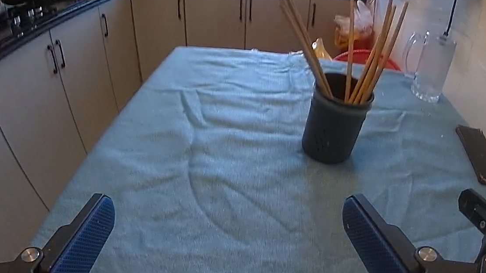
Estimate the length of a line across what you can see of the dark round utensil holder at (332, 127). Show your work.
Physical span ~ 10.2 cm
Edges: (315, 160), (345, 91)
Span in the image = sqrt((345 - 315)**2 + (160 - 91)**2) = 75 px
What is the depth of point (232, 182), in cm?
31.9
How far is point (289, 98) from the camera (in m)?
0.484
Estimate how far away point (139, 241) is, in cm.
24.5
